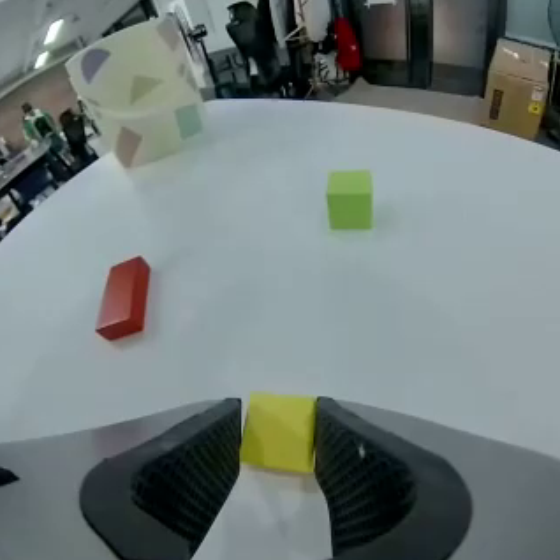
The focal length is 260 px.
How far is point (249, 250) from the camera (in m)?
0.20
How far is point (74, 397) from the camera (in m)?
0.15
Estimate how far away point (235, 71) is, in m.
3.38
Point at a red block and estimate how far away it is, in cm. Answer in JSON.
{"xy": [125, 291], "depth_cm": 17.6}
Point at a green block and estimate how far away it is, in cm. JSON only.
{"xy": [347, 189], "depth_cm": 17.3}
